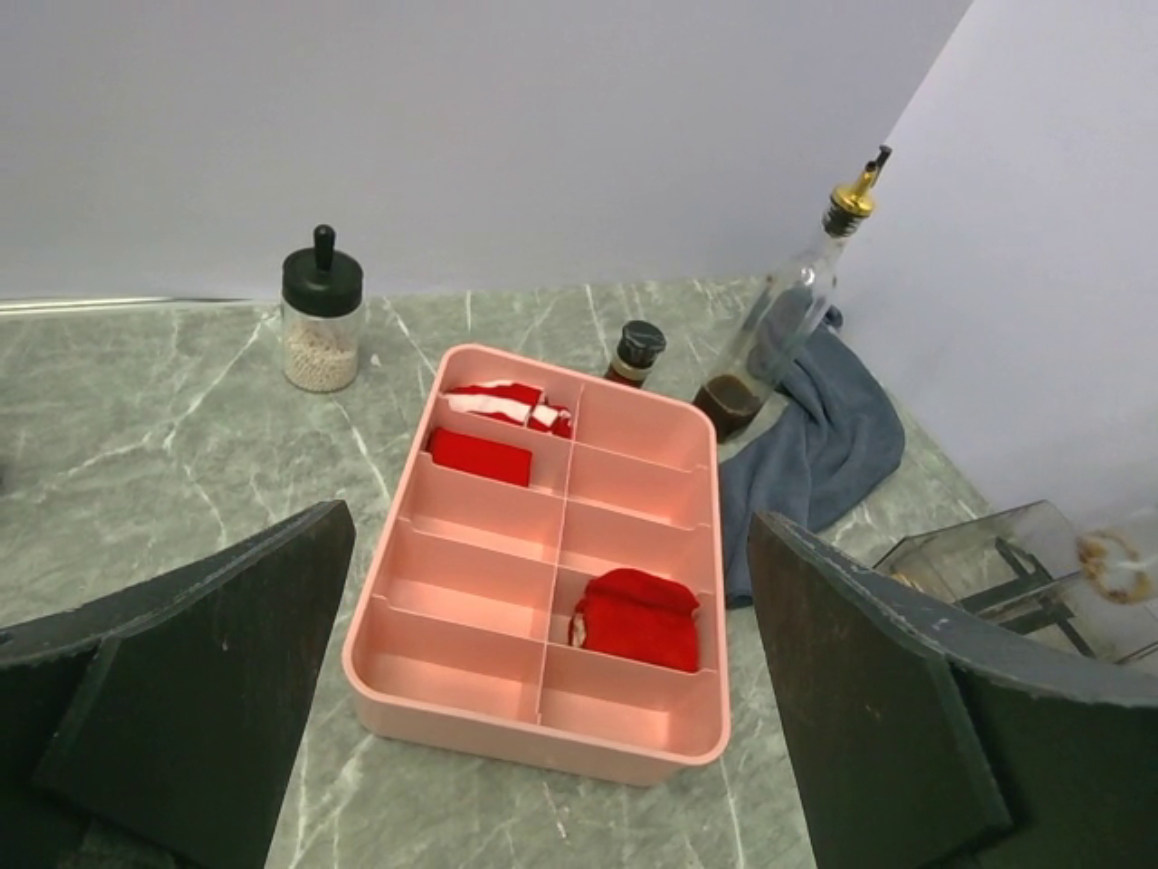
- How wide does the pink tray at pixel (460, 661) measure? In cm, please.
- 23.4 centimeters.
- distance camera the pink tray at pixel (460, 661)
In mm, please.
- 480 millimeters.
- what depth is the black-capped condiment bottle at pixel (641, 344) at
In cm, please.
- 62.3 centimeters.
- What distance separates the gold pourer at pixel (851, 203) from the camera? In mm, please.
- 551 millimeters.
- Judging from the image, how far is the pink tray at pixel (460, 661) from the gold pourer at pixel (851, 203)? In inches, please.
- 17.8 inches.
